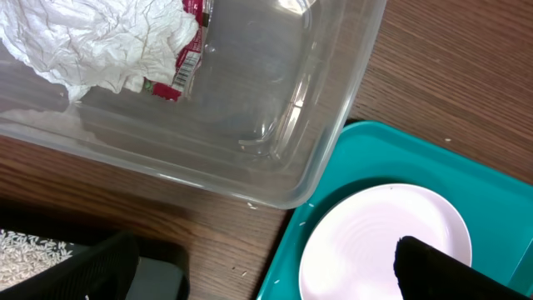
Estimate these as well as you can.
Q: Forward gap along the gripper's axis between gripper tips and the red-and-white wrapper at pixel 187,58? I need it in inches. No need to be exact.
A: About 6 inches
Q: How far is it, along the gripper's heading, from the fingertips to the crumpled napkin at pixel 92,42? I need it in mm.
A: About 136 millimetres
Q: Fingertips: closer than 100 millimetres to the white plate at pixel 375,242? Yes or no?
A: No
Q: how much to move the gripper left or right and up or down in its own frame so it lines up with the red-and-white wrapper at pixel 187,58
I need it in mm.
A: Left: 62 millimetres, then up: 44 millimetres
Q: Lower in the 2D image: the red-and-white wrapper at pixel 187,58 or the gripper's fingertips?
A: The gripper's fingertips
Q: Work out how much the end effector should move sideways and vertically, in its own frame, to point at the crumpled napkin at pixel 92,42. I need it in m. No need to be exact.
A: Left: 0.13 metres, then up: 0.06 metres
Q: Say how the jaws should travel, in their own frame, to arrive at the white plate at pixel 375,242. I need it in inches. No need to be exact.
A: Right: 5 inches, then down: 6 inches, then forward: 6 inches
